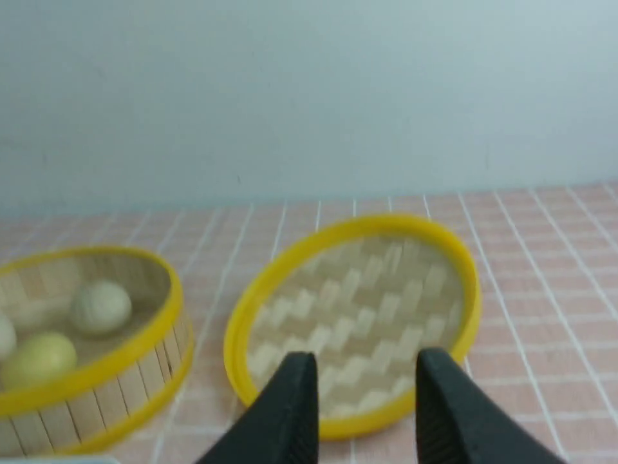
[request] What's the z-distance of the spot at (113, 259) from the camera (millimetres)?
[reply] Depth: 604 millimetres.
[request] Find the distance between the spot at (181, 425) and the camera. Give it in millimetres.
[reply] The camera is 459 millimetres from the spot at (181, 425).
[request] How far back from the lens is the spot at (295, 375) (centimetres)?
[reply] I'd estimate 10.2 centimetres.
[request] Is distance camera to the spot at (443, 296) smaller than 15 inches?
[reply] Nope.
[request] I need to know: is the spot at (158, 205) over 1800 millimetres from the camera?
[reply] Nope.
